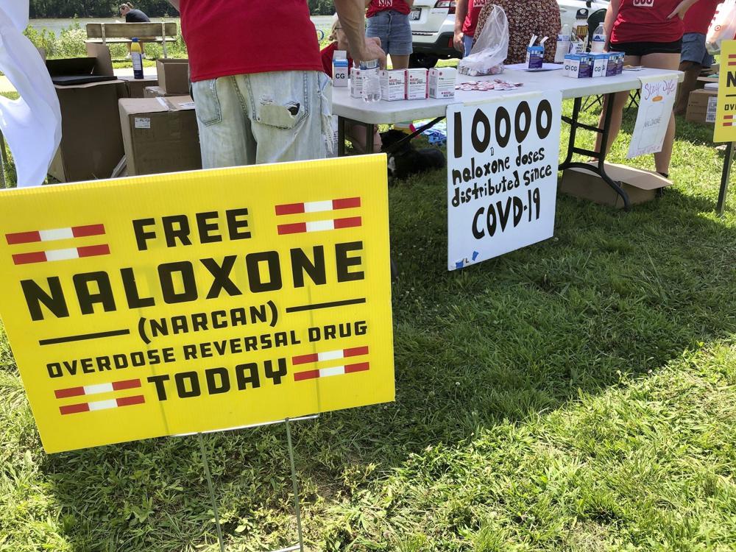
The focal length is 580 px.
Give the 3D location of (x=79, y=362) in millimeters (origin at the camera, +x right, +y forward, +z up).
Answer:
(-612, 1237, -184)

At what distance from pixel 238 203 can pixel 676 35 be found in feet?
13.0

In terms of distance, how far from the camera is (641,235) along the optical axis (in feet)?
11.8

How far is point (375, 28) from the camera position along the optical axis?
5559 millimetres

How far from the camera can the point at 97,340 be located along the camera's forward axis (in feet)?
4.03

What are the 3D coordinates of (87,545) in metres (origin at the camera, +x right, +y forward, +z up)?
(-0.83, 1.72, -0.80)

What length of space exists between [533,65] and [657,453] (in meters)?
2.76

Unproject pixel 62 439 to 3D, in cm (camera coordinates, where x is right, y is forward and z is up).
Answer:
(-67, 129, -36)

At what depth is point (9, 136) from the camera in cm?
312

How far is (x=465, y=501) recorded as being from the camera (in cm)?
182

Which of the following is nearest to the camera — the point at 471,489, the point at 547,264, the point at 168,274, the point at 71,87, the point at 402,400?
the point at 168,274

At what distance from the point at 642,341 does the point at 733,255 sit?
1211 mm

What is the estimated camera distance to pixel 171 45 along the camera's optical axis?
50.2 feet

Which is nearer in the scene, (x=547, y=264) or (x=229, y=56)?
(x=229, y=56)

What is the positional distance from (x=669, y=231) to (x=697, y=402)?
5.67 feet

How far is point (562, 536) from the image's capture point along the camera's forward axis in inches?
67.5

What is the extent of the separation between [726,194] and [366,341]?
12.7 feet

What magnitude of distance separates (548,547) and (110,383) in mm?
1283

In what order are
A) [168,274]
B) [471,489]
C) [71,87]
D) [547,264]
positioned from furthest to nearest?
1. [71,87]
2. [547,264]
3. [471,489]
4. [168,274]

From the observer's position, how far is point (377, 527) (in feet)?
5.82

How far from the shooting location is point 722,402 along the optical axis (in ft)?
7.27

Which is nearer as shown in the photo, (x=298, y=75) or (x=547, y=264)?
(x=298, y=75)

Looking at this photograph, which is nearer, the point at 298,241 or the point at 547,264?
the point at 298,241
